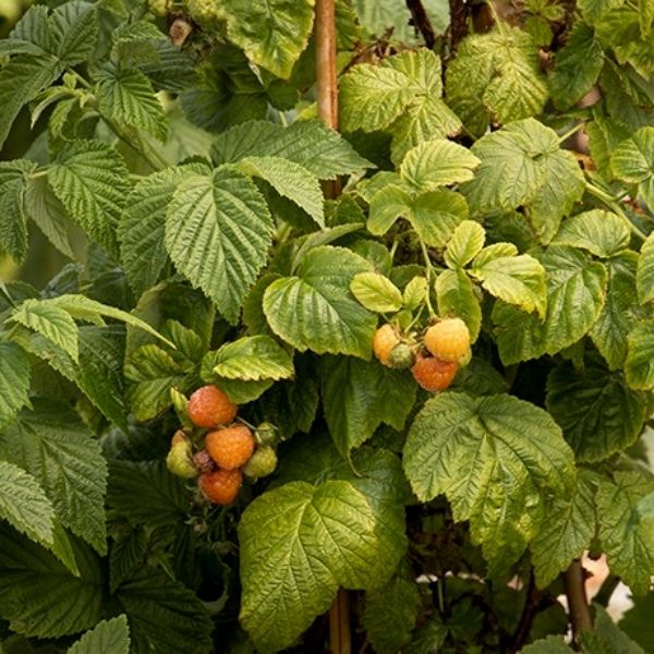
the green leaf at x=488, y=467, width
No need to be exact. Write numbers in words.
sixty-nine millimetres

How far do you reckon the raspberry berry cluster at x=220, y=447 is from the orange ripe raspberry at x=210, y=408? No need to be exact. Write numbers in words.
seventeen millimetres

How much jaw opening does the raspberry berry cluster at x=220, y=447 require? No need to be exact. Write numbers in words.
forty-five millimetres

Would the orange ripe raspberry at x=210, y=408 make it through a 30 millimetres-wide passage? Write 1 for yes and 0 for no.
1

